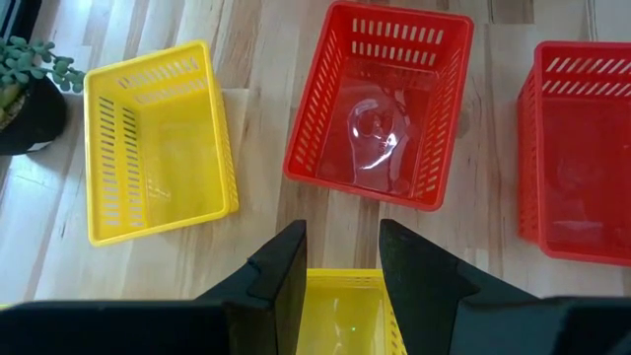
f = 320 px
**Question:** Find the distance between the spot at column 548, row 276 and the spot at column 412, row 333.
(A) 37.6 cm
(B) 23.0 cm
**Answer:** B

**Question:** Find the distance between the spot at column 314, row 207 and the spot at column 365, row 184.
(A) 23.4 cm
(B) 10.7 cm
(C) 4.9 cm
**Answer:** C

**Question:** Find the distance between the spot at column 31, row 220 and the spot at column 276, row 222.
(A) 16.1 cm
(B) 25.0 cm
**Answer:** B

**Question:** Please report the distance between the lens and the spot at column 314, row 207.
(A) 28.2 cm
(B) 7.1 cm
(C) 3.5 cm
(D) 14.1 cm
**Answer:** A

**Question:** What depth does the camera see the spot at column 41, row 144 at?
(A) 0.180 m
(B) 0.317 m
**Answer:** B

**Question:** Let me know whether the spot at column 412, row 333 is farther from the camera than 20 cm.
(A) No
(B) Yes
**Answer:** A

